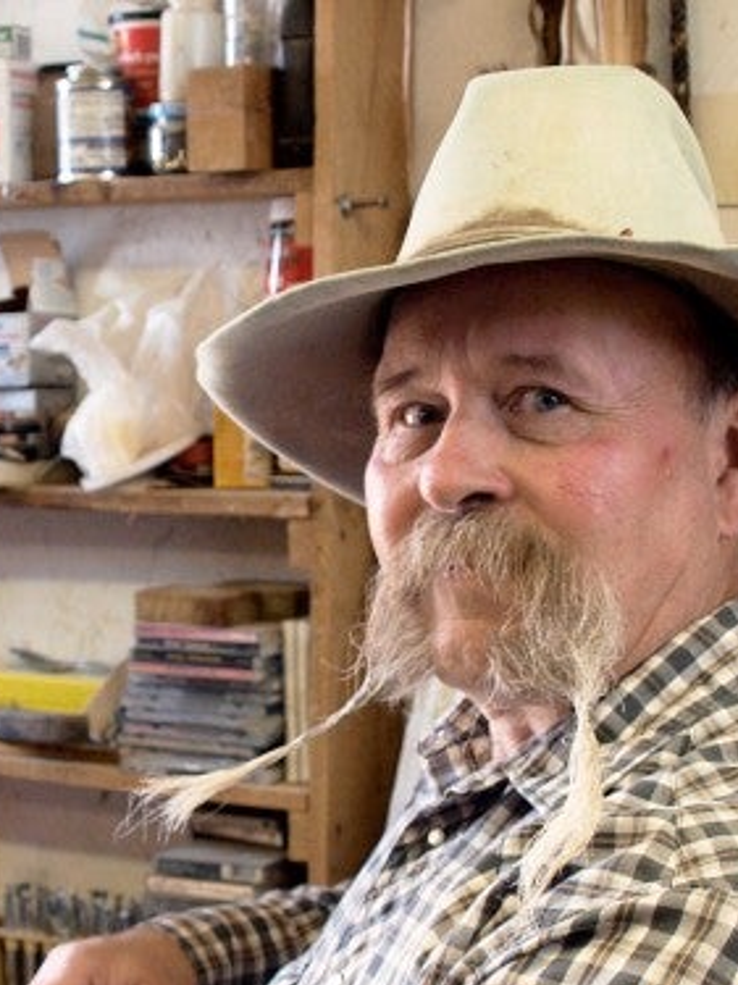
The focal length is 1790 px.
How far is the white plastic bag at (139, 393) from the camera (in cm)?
214.5
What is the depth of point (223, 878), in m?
2.12
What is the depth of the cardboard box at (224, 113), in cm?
198.0
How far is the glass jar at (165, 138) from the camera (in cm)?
204.9
